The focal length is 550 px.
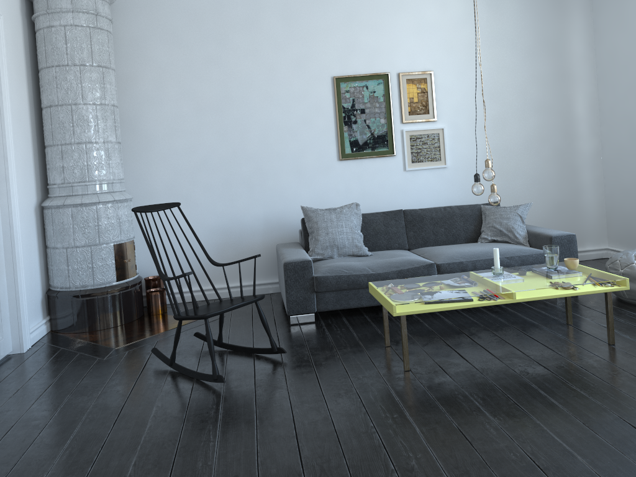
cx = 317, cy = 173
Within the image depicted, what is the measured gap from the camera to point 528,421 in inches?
94.1

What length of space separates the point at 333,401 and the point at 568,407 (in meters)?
1.10

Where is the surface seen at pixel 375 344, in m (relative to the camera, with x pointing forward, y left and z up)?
(3.54, -0.37, -1.11)

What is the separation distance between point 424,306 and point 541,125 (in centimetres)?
327

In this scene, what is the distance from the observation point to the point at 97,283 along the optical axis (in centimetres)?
439

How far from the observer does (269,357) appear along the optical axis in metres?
3.45

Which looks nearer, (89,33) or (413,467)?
(413,467)

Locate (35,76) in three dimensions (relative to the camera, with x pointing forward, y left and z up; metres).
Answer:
(4.64, 2.39, 0.82)

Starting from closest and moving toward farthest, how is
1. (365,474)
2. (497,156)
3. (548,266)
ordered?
1. (365,474)
2. (548,266)
3. (497,156)

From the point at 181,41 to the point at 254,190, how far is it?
61.4 inches

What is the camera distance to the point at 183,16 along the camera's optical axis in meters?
5.11

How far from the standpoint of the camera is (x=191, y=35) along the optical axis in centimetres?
512

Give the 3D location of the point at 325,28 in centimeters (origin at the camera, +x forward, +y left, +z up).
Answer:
(528, -7, 140)

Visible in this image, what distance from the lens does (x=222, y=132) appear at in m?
5.17

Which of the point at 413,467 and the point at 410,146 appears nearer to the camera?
the point at 413,467

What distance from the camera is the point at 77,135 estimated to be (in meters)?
4.40

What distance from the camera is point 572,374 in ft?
9.36

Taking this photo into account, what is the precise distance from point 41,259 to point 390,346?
9.54 ft

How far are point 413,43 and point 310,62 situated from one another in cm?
105

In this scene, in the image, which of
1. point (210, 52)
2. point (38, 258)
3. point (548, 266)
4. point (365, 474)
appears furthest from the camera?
point (210, 52)

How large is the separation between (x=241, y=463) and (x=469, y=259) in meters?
2.58

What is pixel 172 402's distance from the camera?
113 inches

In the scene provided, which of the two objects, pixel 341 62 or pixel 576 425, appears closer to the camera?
pixel 576 425
